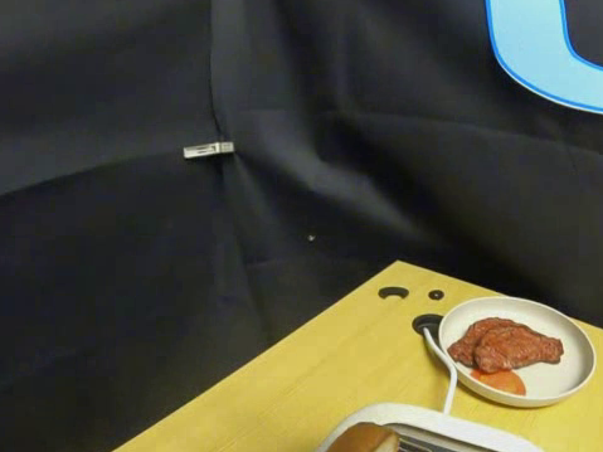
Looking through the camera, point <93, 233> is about 62.7 centimetres away.
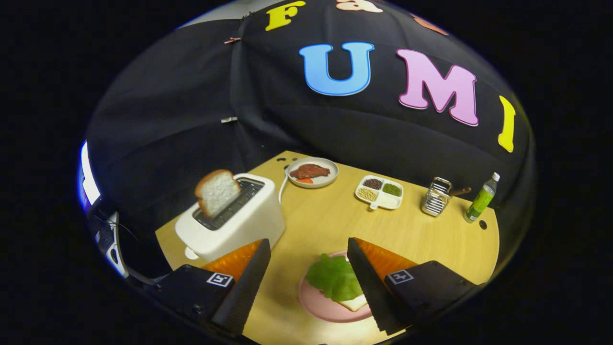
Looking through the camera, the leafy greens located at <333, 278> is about 22.7 centimetres away.
